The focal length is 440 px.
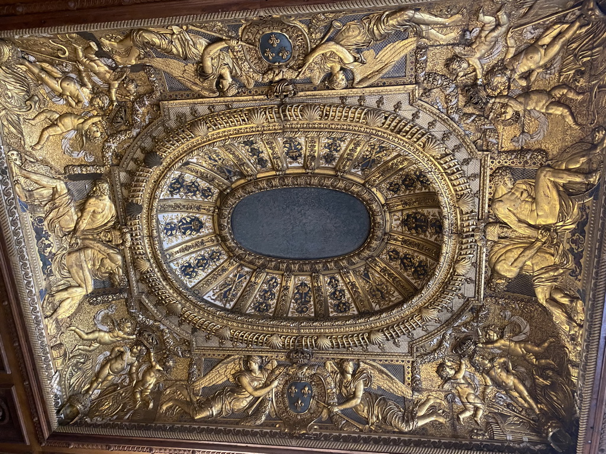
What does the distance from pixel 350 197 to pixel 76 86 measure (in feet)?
13.3

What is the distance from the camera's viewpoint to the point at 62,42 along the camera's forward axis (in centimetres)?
528

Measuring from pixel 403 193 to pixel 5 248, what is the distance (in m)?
5.73

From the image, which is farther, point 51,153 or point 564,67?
point 51,153

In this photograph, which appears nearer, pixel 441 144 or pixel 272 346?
pixel 441 144

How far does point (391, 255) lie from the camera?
7.12 meters

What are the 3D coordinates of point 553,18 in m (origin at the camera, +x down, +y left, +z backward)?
(-2.20, -2.63, -4.68)

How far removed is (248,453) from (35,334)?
143 inches

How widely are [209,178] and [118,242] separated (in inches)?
64.9

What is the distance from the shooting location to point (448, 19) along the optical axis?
189 inches

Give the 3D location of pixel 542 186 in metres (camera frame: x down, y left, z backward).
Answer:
(-0.51, -3.01, -5.57)

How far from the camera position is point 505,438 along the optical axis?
6.49 meters

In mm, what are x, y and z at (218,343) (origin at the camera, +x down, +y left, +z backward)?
(1891, 1374, -7195)

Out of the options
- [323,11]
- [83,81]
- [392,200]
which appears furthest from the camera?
[392,200]

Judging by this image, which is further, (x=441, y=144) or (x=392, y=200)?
(x=392, y=200)

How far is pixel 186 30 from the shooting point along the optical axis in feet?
16.8

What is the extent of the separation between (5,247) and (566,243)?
24.6ft

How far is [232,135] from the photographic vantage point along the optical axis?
5992 millimetres

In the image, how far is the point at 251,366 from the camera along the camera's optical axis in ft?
23.2

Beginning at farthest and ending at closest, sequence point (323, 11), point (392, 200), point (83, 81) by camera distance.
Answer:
point (392, 200)
point (83, 81)
point (323, 11)

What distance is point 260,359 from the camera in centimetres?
712

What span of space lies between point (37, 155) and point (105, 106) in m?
1.20

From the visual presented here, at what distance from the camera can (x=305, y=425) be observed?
6.85m
